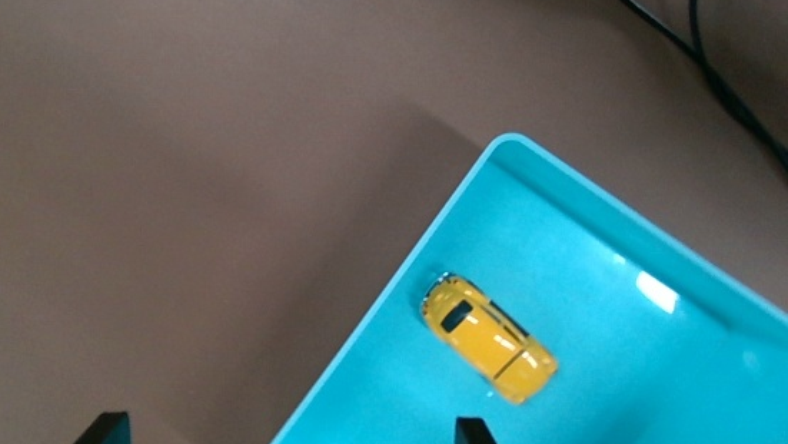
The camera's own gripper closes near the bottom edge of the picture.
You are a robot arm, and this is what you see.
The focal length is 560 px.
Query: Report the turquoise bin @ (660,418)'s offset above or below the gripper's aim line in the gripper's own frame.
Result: The up/down move of the end effector in its own frame that lines it up with the turquoise bin @ (660,418) is 10.0 centimetres down.
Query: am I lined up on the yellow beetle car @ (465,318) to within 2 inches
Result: No.
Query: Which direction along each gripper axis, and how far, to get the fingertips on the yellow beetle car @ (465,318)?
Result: It's 10.6 centimetres to the right, 3.1 centimetres down and 22.5 centimetres forward.
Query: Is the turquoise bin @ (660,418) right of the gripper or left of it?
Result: right
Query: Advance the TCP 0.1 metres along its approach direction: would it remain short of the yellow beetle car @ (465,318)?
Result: Yes.
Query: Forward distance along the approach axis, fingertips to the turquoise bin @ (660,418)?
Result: The turquoise bin @ (660,418): 20.8 centimetres.
